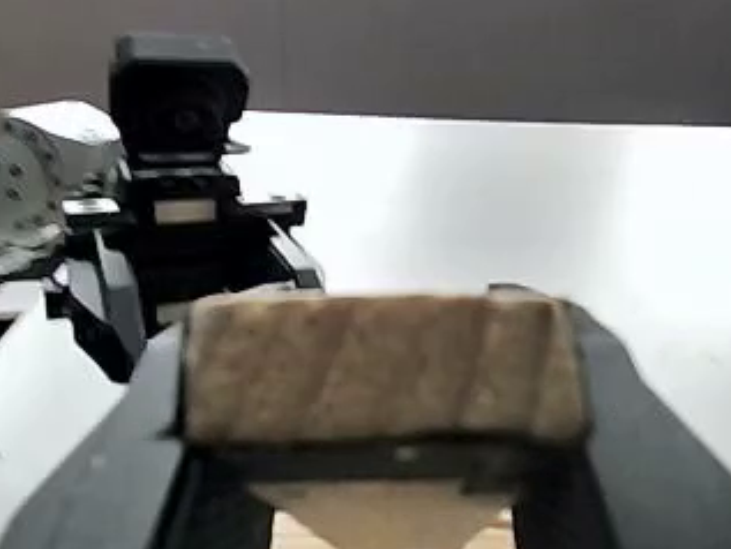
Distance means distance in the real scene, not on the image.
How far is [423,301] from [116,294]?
17.6 centimetres

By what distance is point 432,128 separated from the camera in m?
0.86

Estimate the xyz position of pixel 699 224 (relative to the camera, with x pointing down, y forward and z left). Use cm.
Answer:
(-4.9, 66.4, -32.8)

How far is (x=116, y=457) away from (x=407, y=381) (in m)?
0.03

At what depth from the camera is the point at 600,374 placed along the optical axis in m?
0.07

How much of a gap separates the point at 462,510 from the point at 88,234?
0.20 m

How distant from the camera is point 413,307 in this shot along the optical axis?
7.1 centimetres

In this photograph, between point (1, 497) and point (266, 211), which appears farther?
point (1, 497)

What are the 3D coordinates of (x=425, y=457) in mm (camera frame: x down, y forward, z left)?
(18, 69, -6)

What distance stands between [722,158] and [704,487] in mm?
834

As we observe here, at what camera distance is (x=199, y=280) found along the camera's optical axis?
26.8 centimetres

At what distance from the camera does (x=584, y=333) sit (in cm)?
7.4

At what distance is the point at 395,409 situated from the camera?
67mm

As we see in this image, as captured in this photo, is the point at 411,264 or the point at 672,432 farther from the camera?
the point at 411,264

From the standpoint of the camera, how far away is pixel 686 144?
0.82 metres

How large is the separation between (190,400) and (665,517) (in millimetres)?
45

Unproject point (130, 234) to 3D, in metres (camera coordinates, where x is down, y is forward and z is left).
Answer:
(-0.015, 0.258, 0.084)

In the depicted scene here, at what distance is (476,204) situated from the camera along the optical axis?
0.70m

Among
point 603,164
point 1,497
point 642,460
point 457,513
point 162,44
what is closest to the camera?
point 642,460

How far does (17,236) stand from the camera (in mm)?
389

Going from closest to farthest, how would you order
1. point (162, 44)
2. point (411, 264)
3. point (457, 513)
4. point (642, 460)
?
point (642, 460) < point (457, 513) < point (162, 44) < point (411, 264)

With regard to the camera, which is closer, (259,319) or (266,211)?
(259,319)

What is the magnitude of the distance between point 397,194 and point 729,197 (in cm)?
34.8
